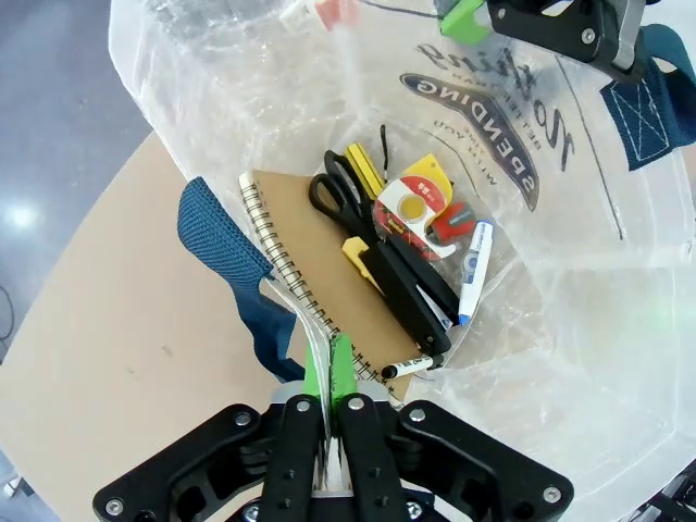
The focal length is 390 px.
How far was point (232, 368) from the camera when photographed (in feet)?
1.321

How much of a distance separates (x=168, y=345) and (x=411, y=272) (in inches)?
10.83

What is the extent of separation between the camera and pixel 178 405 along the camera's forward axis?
0.400 metres

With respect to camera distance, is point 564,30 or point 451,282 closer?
point 564,30

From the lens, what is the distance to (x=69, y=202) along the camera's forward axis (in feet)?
4.223

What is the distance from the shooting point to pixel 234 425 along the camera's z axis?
3.89 inches

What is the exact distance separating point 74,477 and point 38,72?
1908 millimetres

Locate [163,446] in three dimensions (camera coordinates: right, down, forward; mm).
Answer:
(-217, 214, 397)

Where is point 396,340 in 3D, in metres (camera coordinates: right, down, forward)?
(0.044, 0.067, 0.345)

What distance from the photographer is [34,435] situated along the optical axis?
1.287 ft

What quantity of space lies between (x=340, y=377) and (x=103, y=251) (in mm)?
404

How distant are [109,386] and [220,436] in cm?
40.8

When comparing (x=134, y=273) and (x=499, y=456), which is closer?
(x=499, y=456)

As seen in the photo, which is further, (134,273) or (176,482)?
(134,273)

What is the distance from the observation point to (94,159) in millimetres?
1300

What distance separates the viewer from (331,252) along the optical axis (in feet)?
1.112

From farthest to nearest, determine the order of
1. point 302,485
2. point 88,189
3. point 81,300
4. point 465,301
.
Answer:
point 88,189 > point 81,300 > point 465,301 > point 302,485

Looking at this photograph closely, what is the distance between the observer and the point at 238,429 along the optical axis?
98 mm

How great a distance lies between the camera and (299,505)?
0.071 metres

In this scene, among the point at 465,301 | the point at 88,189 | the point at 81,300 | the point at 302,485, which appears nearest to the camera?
the point at 302,485

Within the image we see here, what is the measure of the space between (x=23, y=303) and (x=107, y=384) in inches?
54.42

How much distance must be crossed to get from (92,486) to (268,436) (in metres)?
0.500

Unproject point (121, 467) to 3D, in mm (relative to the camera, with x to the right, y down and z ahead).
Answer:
(-285, 255, 394)
